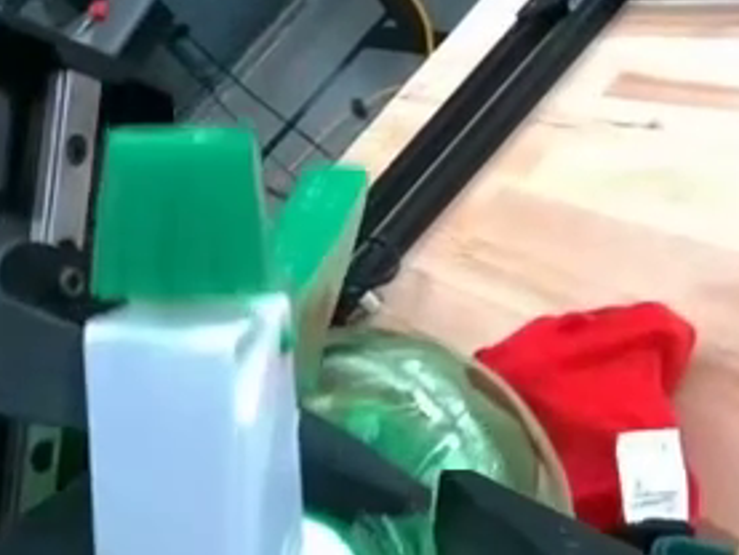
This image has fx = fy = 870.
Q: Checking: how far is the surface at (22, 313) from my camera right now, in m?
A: 0.136 m.
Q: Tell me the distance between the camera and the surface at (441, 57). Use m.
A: 0.851 m.
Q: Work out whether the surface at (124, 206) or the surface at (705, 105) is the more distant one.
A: The surface at (705, 105).
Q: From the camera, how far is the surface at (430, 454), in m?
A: 0.149 m.
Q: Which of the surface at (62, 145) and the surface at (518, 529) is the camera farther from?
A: The surface at (62, 145).
